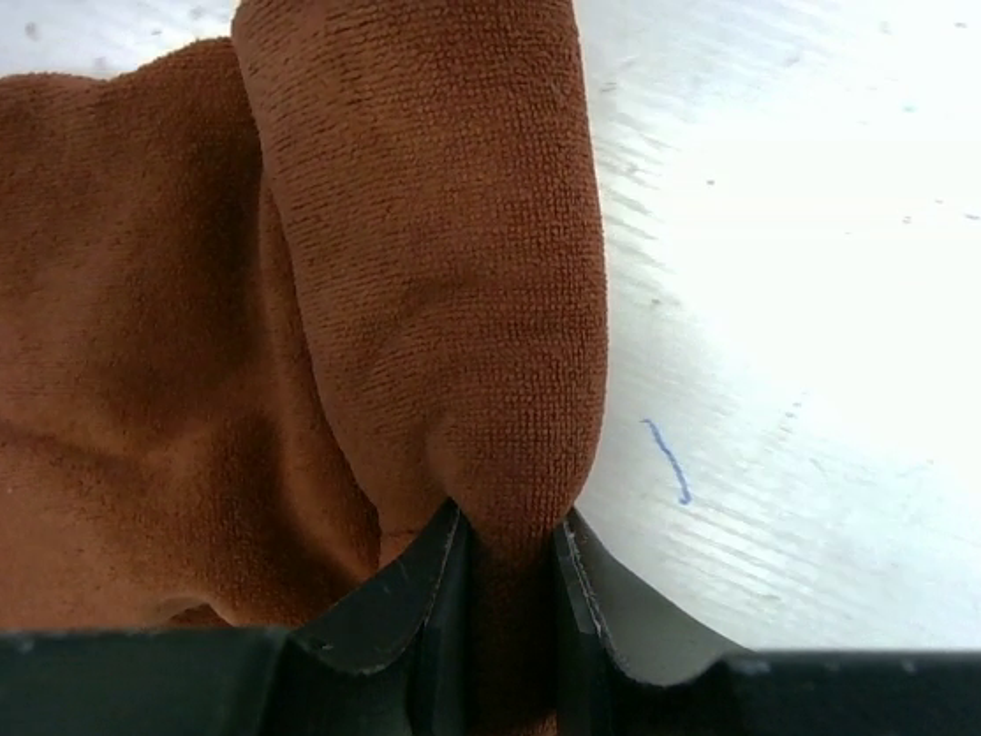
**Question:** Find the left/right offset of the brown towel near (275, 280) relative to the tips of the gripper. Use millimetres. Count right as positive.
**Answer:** -51

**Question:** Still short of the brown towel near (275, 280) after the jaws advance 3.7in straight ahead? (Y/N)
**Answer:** N

